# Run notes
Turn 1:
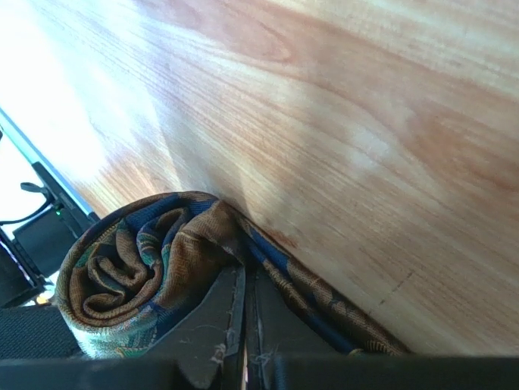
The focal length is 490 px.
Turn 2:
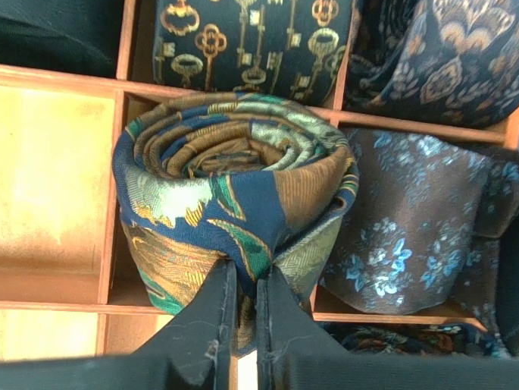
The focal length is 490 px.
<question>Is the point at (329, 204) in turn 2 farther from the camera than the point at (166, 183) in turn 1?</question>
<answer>no</answer>
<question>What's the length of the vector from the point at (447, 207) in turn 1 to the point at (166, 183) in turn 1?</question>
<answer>0.136 meters</answer>
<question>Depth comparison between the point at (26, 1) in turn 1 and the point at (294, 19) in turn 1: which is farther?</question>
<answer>the point at (26, 1) in turn 1</answer>
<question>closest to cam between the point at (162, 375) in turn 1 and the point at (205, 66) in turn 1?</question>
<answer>the point at (162, 375) in turn 1</answer>
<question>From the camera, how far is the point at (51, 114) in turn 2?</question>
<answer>0.219 meters</answer>
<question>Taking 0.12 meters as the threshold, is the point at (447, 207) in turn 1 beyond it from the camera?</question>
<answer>no</answer>
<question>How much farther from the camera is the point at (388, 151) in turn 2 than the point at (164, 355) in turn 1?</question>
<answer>0.106 meters</answer>
